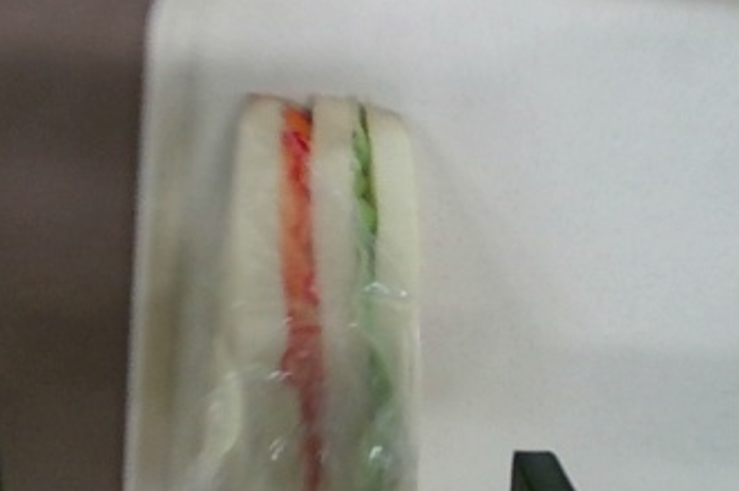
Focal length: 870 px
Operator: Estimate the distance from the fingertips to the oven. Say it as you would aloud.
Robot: Can't see any oven
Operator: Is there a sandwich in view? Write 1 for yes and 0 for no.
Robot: 1
